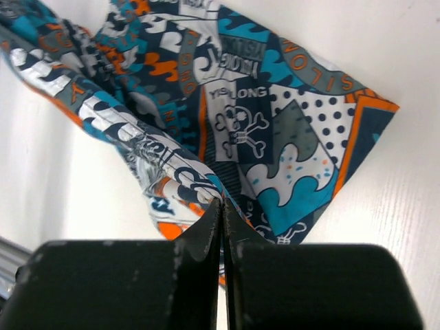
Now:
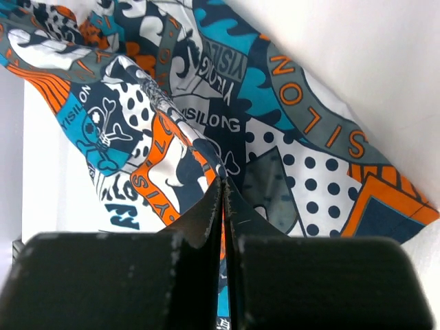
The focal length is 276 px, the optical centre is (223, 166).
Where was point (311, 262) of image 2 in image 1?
on the gripper
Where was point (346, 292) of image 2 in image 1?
on the gripper
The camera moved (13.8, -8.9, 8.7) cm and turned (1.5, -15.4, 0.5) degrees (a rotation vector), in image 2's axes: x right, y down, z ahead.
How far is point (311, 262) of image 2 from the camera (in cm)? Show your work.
Same point in image 1: it moves with the camera, so can't triangulate
Estimated depth ≈ 3.6 cm
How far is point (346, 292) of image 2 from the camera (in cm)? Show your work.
Same point in image 1: it moves with the camera, so can't triangulate
Estimated depth ≈ 3.4 cm
